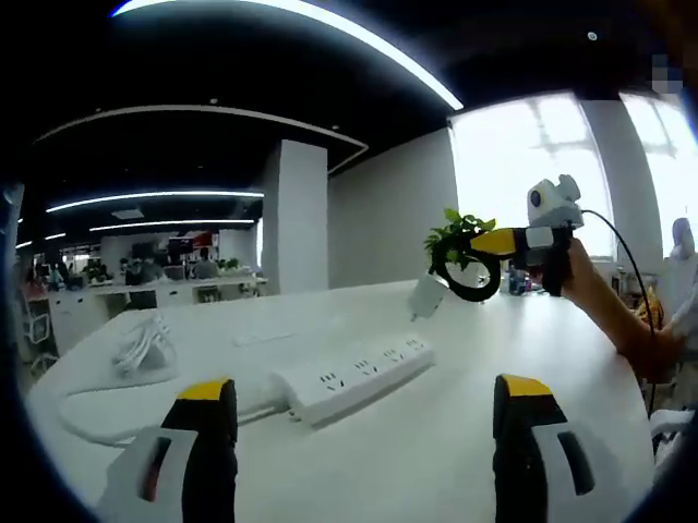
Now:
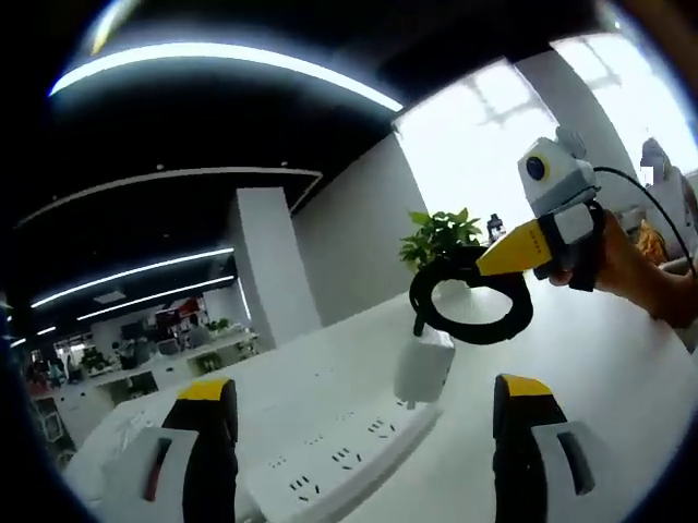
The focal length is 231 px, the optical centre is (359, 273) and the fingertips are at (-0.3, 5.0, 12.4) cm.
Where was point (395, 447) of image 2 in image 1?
[379, 381]
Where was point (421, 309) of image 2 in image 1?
[436, 263]
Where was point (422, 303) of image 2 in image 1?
[438, 261]
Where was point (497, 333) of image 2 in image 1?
[480, 295]
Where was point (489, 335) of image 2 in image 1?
[475, 295]
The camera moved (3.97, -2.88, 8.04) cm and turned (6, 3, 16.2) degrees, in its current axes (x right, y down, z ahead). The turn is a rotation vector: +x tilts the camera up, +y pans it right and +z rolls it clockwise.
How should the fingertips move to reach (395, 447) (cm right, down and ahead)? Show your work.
Match in image 1: (379, 381)
Lens distortion: too large to triangulate
Depth ≈ 15.6 cm
Right of the camera ≈ 3.1 cm
Down from the camera ≈ 15.0 cm
From the fingertips = (right, down, depth) − fingertips = (3.1, 15.0, 15.6) − (-0.3, 5.0, 12.4) = (3.4, 10.0, 3.2) cm
Between the fingers? no
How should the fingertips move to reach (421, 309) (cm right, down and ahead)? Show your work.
Match in image 1: (436, 263)
Lens distortion: too large to triangulate
Depth ≈ 15.8 cm
Right of the camera ≈ 4.4 cm
Down from the camera ≈ 2.6 cm
From the fingertips = (right, down, depth) − fingertips = (4.4, 2.6, 15.8) − (-0.3, 5.0, 12.4) = (4.7, -2.4, 3.4) cm
Between the fingers? no
